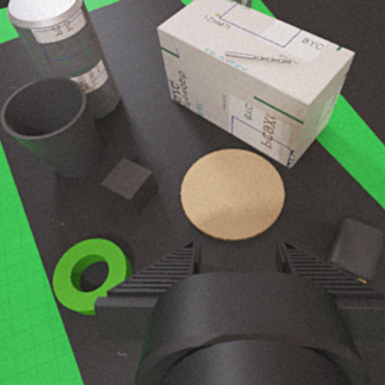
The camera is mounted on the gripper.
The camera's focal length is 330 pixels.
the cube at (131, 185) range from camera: 29.8 cm.
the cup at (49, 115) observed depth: 33.8 cm.
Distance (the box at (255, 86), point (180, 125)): 11.5 cm.
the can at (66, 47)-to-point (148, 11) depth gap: 18.1 cm.
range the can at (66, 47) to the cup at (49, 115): 7.1 cm.
